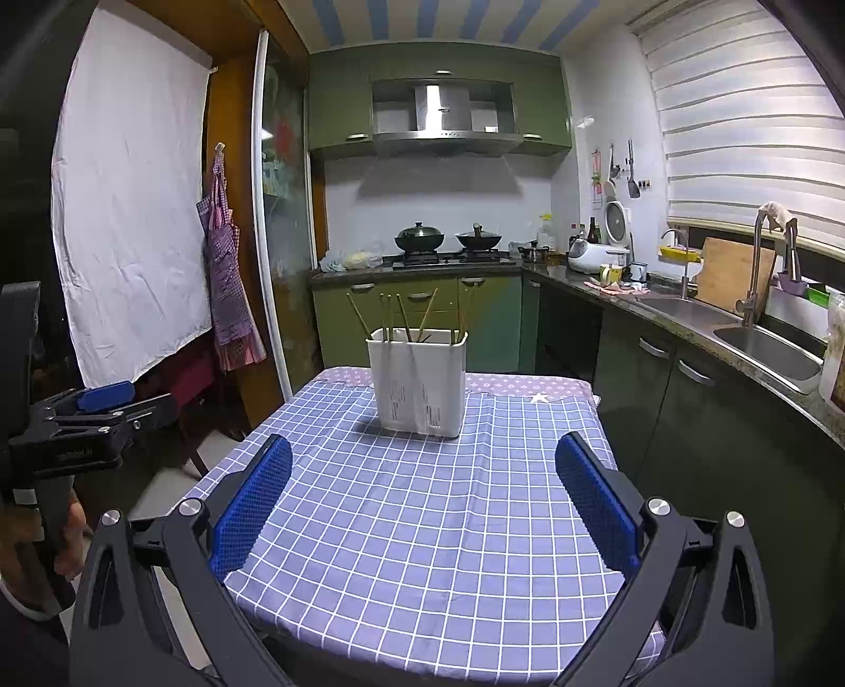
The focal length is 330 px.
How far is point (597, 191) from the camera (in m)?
1.68
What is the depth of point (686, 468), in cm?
59.2
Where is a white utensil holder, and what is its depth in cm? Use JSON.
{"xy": [418, 380], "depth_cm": 47.3}
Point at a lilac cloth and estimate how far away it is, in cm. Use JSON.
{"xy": [412, 551], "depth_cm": 30.2}
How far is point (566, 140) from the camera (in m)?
1.71
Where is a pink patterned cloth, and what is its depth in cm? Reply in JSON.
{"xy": [497, 384], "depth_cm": 65.1}
